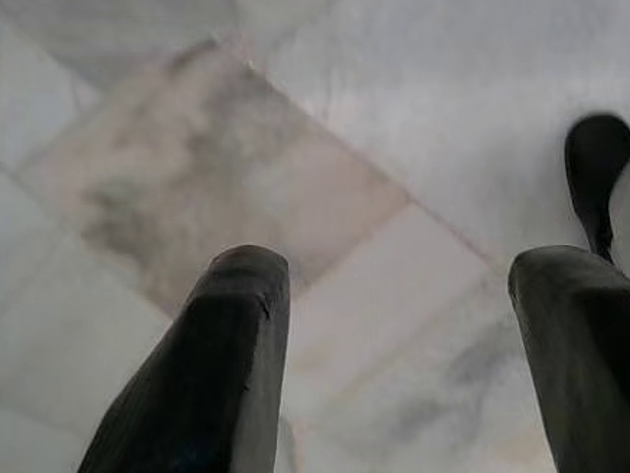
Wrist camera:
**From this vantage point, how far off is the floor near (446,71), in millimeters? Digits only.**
584

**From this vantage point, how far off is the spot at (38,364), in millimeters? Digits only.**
824

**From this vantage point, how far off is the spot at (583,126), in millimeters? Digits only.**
549

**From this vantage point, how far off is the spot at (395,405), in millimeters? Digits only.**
655

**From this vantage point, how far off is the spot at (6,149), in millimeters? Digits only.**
759

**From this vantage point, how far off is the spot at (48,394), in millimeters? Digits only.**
833

